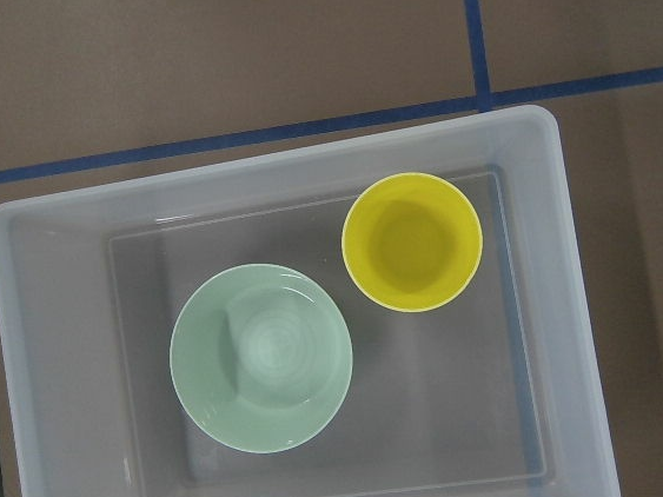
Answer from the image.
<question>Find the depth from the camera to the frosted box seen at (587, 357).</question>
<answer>27.3 centimetres</answer>
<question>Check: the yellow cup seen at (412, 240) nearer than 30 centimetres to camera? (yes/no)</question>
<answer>no</answer>
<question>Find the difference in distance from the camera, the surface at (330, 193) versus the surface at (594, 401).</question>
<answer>12.3 centimetres</answer>
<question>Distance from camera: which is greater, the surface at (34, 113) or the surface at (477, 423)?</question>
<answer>the surface at (34, 113)</answer>
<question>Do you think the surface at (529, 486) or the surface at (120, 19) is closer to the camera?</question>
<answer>the surface at (529, 486)</answer>
